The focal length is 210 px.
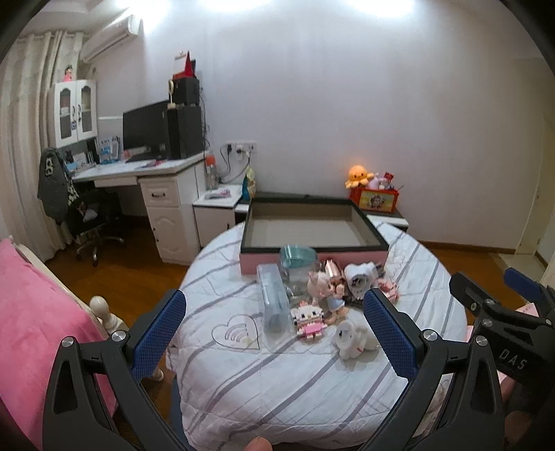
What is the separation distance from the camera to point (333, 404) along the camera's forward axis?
0.564 ft

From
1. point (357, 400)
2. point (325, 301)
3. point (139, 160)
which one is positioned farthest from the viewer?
point (139, 160)

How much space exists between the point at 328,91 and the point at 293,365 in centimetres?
155.6

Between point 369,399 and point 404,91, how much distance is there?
175.9 centimetres

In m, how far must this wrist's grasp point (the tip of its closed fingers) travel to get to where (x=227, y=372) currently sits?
0.173

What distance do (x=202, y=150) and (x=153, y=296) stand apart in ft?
3.623

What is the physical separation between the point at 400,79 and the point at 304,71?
2.381 ft

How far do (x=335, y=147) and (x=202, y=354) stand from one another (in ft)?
4.961

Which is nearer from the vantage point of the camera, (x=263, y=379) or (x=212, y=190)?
(x=263, y=379)

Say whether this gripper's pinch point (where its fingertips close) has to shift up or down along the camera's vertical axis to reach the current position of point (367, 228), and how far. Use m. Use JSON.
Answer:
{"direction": "up", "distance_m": 0.035}

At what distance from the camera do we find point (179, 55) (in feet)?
3.305

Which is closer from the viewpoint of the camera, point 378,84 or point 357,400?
point 357,400

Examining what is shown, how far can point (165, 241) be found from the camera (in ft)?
4.542

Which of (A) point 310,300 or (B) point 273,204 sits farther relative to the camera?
(B) point 273,204

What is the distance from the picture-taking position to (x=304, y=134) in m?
1.420

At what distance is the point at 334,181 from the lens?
154.6 centimetres

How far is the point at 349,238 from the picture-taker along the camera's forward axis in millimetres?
487

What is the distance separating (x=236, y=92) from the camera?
1324mm

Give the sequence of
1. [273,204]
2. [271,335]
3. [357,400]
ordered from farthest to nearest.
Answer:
[273,204], [271,335], [357,400]

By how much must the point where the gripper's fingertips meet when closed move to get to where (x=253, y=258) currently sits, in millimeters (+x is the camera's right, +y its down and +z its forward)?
(-32, 19, 237)

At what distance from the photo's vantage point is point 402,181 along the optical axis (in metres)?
1.445

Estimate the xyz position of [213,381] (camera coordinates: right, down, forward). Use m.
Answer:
(-0.073, 0.188, 0.207)

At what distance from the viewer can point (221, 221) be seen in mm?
1411

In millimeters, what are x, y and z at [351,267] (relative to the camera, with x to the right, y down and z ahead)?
(132, 66, 337)

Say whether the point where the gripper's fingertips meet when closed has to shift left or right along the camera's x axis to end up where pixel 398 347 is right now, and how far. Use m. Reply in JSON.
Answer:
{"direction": "right", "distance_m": 0.051}

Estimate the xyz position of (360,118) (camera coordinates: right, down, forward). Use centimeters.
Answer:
(63.3, -78.3, 129.0)

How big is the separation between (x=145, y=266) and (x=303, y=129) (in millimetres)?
1565
